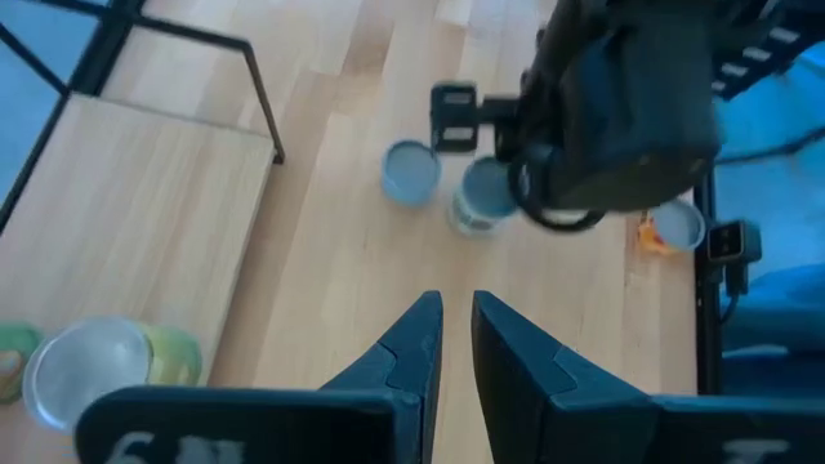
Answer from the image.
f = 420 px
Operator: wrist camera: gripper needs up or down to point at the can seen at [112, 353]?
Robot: down
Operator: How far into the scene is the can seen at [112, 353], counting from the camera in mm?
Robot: 260 mm
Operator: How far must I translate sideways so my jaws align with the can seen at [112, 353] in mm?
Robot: 202 mm left
